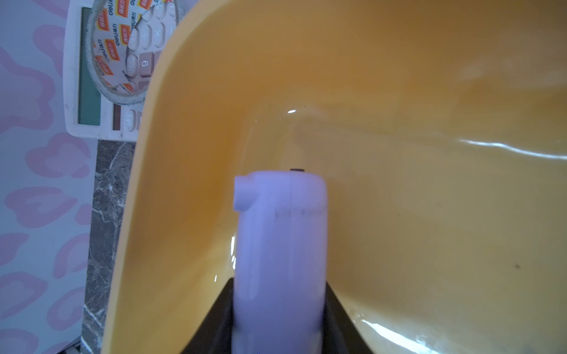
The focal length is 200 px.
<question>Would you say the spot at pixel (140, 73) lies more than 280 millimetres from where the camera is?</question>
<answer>No.</answer>
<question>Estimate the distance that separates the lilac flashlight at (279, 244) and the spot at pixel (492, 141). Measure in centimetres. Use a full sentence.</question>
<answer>The 3D distance between the lilac flashlight at (279, 244) and the spot at pixel (492, 141) comes to 10.7 centimetres.</answer>
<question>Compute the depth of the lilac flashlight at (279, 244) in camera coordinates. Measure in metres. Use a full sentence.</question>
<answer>In camera coordinates, the lilac flashlight at (279, 244) has a depth of 0.066 metres.</answer>
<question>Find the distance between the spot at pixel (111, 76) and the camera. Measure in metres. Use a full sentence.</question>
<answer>Relative to the camera, the spot at pixel (111, 76) sits at a depth of 0.156 metres.</answer>
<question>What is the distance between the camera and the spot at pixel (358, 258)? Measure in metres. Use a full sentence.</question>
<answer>From the viewpoint of this photo, the spot at pixel (358, 258) is 0.114 metres away.</answer>
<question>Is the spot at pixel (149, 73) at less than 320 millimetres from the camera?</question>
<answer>Yes.</answer>
